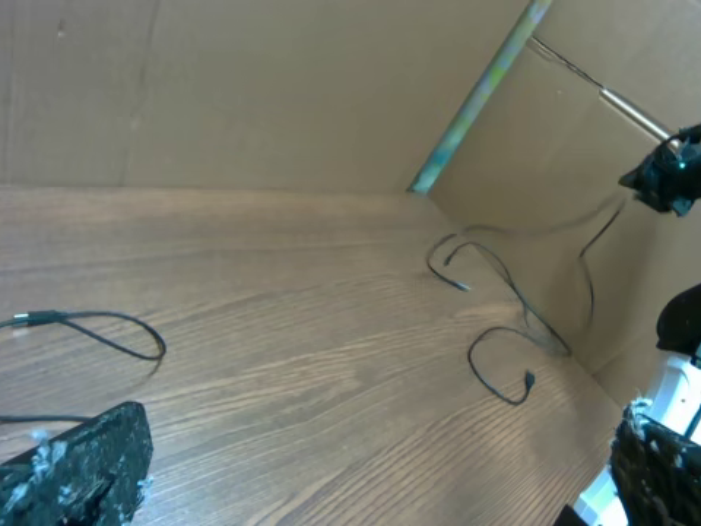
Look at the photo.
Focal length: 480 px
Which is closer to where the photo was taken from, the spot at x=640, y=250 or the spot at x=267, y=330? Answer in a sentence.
In this photo, of the spot at x=640, y=250 and the spot at x=267, y=330, the one closer to the camera is the spot at x=267, y=330.
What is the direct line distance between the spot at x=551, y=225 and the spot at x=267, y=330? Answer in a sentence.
The direct distance between the spot at x=551, y=225 and the spot at x=267, y=330 works out to 66.1 cm.
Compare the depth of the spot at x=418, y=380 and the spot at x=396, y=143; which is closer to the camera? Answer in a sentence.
From the camera's viewpoint, the closer of the spot at x=418, y=380 and the spot at x=396, y=143 is the spot at x=418, y=380.
